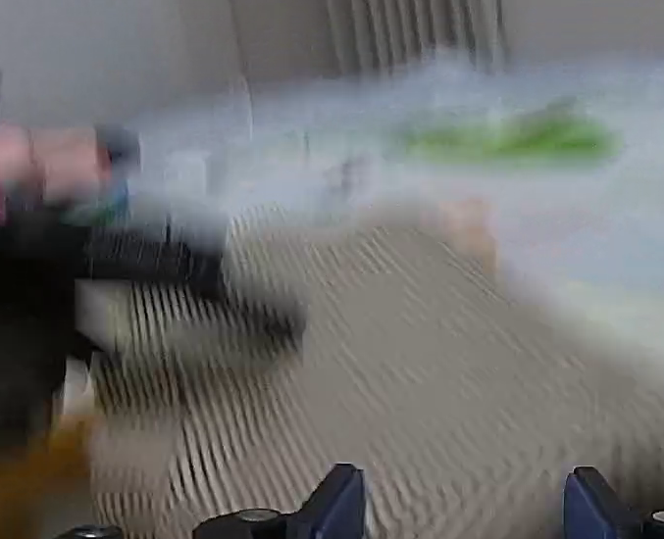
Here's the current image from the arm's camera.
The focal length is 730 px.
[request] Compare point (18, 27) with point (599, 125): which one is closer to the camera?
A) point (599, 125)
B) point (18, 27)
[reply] A
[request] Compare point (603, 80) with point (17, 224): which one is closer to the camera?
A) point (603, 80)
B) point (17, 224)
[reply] B
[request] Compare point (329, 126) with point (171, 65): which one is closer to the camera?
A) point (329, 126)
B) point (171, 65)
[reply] A
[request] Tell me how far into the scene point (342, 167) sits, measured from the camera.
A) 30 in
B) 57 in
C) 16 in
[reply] A
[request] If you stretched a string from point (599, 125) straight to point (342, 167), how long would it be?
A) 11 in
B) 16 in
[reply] A
